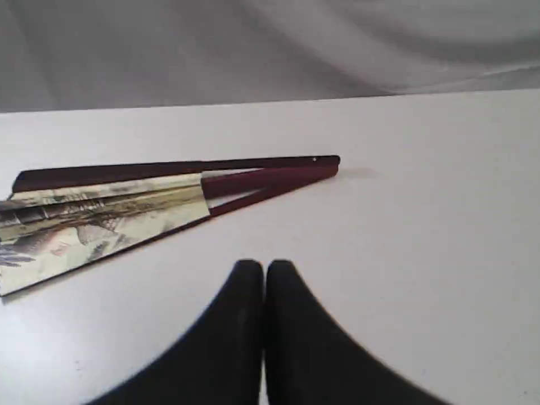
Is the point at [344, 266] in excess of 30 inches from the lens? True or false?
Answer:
False
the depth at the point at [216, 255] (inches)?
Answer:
Approximately 18.4 inches
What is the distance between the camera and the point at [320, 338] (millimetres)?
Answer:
Approximately 81 millimetres
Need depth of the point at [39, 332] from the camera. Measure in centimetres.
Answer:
Approximately 42.1 centimetres
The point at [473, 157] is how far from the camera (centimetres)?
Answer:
Approximately 53.5 centimetres
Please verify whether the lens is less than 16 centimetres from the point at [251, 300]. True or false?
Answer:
True
